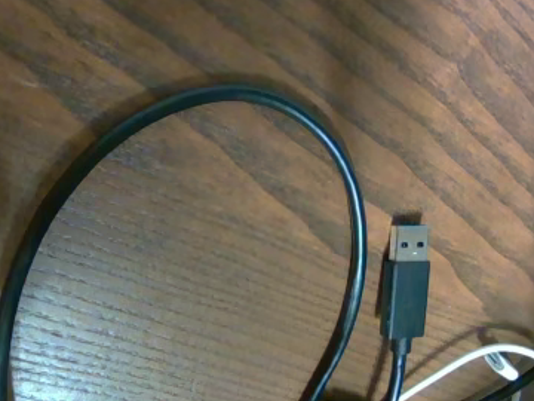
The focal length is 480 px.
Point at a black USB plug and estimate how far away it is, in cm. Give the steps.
Position in the image: (407, 272)
Edge pixels: (403, 339), (407, 227)
Size in pixels = √((407 - 403)² + (339 - 227)²) = 112 px
Physical size ≈ 4.0 cm
Distance = focal length × physical size / size in pixels = 480 × 4.0 / 112 = 17.1 cm
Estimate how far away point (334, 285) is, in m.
0.166
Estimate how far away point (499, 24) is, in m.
0.153
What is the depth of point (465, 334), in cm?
19.8
